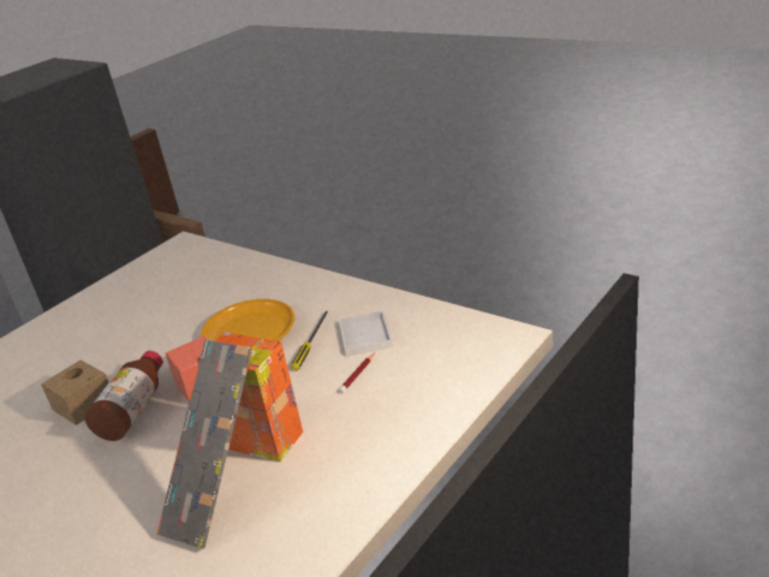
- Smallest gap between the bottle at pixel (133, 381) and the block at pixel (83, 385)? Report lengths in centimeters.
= 1.1
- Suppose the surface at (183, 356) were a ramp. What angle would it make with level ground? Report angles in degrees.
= 0
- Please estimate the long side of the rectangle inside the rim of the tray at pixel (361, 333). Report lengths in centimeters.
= 7.5
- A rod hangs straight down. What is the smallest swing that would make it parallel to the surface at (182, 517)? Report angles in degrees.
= 45
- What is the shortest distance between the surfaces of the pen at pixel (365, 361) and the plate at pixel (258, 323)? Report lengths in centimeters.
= 13.5
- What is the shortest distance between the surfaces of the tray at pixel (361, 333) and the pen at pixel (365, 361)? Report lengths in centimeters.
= 0.8
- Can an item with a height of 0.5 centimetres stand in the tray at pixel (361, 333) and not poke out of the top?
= Yes.
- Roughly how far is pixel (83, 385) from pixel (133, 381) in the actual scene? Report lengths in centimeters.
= 7.3
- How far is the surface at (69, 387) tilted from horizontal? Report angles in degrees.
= 2
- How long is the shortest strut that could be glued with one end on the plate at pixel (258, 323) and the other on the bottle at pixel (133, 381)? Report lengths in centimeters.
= 6.5
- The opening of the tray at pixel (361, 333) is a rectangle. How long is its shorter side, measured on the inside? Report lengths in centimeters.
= 6.1
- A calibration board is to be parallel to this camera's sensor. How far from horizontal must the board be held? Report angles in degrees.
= 59
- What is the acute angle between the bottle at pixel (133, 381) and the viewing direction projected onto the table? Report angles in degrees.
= 17
